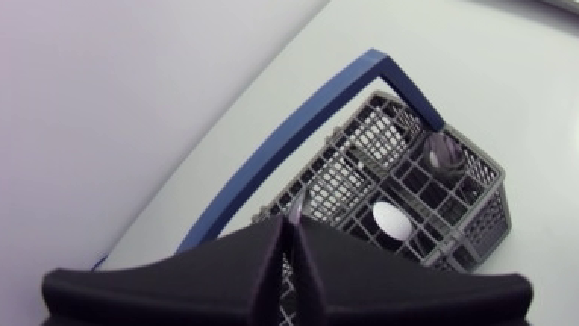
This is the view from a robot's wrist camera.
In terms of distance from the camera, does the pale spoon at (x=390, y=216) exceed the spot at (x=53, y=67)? nope
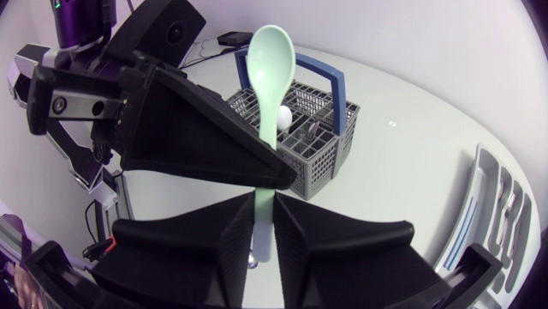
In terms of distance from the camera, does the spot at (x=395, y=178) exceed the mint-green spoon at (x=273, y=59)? yep
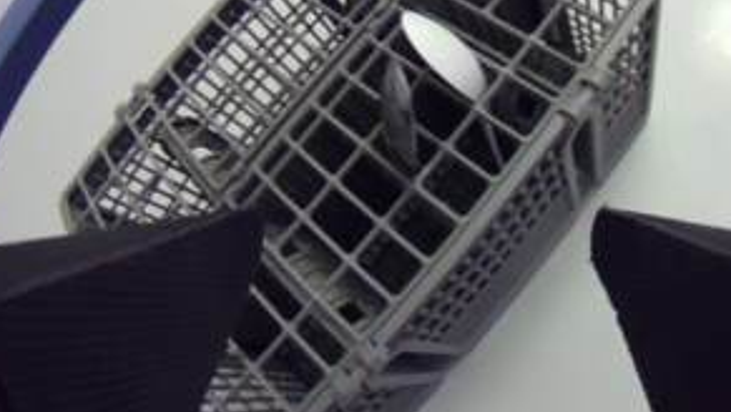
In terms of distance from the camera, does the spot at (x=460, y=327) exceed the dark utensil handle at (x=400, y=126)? yep
